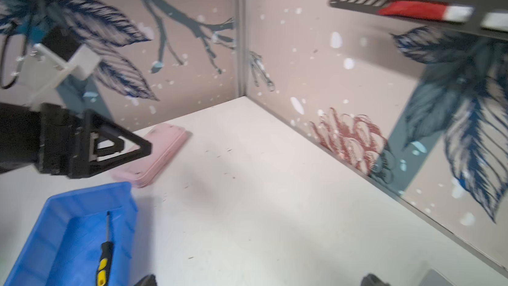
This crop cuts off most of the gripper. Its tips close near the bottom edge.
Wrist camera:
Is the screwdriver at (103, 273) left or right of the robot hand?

It's left for the screwdriver at (103, 273).

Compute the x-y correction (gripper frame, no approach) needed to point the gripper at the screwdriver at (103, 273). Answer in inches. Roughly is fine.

Move 9 inches left and 7 inches down.

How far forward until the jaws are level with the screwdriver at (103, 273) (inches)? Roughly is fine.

6 inches forward.

